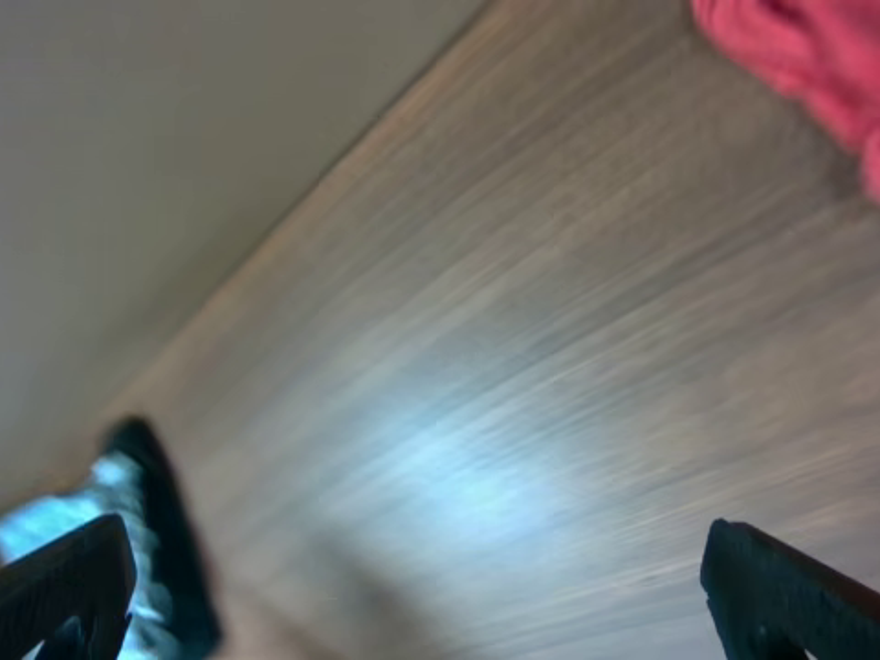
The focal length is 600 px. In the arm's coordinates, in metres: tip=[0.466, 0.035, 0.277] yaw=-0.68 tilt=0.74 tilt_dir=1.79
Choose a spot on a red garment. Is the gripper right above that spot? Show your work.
Red garment: pixel (858, 55)
Spot straight below the gripper: (733, 393)
Offset right in the picture ≈ 0.056 m
Offset up in the picture ≈ 0.166 m
Picture right, in the arm's axes = (cos(yaw), sin(yaw)) = (cos(-0.68), sin(-0.68)) = (0.778, -0.629)
Picture up, in the arm's axes = (-sin(yaw), cos(yaw)) = (0.629, 0.778)
Move = offset right × picture right + offset up × picture up = 0.056 × (0.778, -0.629) + 0.166 × (0.629, 0.778) = (0.148, 0.094) m
Goal = tip + move = (0.466, 0.035) + (0.148, 0.094) = (0.614, 0.129) m
Distance to move = √(0.148² + 0.094²) = 0.175 m
Lined up (within 0.02 m)? 0.175 ≥ 0.02, so no
